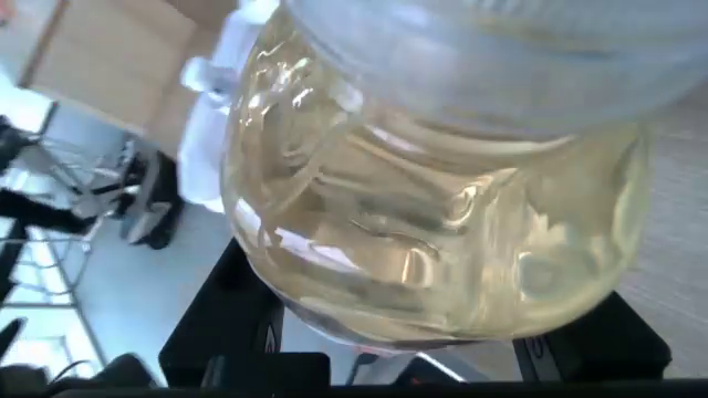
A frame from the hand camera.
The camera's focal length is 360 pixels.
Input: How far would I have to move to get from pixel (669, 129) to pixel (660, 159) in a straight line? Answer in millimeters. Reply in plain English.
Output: A straight line from pixel (669, 129) to pixel (660, 159) would be 28mm long.
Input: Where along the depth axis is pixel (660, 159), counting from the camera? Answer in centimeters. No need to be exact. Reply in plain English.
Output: In this image, the depth of pixel (660, 159) is roughly 29cm.
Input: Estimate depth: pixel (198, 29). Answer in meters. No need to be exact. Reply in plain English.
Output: Pixel (198, 29) appears at a camera distance of 0.91m.
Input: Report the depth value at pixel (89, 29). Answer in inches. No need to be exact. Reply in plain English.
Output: Relative to the camera, pixel (89, 29) sits at a depth of 31in.
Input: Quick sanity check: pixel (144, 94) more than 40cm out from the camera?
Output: Yes.
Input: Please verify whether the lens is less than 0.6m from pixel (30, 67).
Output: No.
